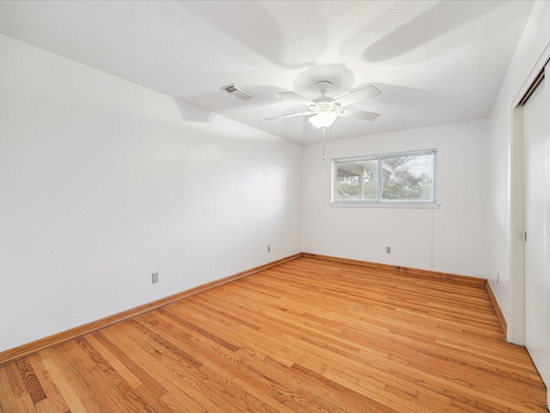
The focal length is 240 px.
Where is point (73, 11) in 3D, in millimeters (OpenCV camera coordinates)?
(-1293, -1260, 1586)

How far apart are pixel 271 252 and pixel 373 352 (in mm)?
2712

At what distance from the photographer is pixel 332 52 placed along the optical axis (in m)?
1.88

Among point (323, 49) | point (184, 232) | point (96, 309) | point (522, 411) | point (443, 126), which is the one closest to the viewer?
point (522, 411)

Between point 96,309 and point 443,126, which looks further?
point 443,126

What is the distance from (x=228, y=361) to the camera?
1.78 m

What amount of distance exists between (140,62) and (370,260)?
166 inches

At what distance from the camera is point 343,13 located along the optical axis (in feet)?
4.90

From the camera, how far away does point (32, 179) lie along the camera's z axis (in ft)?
6.45

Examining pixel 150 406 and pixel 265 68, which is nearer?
pixel 150 406

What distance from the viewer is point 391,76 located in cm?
224

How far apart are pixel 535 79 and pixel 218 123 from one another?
10.3ft

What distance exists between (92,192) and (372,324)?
2.90 metres

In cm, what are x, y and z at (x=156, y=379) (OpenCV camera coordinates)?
(-79, 116, 162)

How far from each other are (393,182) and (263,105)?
2.62 meters

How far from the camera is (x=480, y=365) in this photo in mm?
1628

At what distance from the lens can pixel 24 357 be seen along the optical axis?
189 centimetres

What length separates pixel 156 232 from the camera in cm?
273

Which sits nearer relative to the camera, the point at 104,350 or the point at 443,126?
the point at 104,350

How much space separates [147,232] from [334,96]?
2574 millimetres

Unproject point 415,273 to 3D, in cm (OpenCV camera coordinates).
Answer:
(229, 109, 381)

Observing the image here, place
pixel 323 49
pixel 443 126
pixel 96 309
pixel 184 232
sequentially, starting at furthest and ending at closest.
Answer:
pixel 443 126, pixel 184 232, pixel 96 309, pixel 323 49

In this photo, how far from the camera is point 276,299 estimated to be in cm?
289
